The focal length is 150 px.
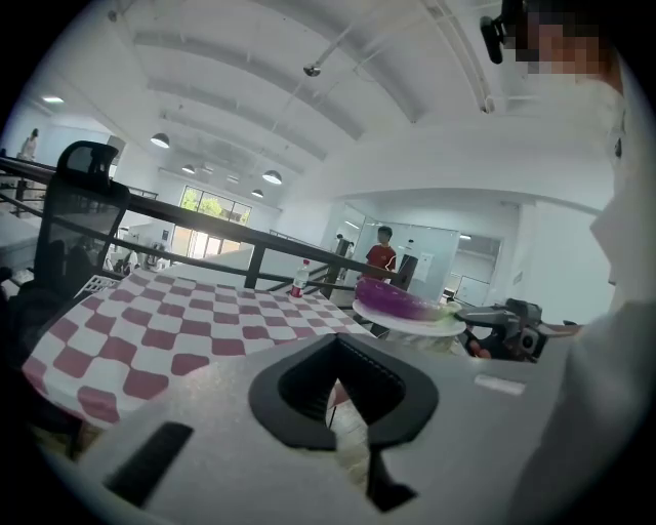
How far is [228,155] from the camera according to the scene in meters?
3.933

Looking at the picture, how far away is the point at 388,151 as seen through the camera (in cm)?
237.5

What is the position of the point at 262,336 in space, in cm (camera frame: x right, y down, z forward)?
(-21.9, 24.0, 44.2)

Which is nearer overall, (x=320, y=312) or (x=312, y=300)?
(x=320, y=312)

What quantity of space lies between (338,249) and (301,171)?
3.620 metres

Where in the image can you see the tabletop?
[174, 328]

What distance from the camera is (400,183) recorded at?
2.140 metres

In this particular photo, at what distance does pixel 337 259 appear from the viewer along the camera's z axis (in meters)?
1.124

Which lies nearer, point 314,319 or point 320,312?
point 314,319

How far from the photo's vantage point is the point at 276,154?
4092 mm

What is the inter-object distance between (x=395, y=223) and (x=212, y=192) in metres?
6.551

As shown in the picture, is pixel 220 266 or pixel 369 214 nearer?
pixel 220 266

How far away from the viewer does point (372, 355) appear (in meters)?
0.076

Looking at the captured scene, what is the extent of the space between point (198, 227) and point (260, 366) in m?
0.837

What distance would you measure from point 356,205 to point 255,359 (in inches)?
185.12

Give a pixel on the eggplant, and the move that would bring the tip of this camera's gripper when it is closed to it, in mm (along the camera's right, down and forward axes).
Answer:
(396, 301), offset (81, 3, 93)

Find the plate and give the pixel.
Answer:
(411, 323)

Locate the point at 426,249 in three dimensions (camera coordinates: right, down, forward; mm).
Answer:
(2436, -303, 3618)

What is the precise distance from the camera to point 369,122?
257.6cm

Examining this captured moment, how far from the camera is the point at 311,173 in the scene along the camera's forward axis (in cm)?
454.1
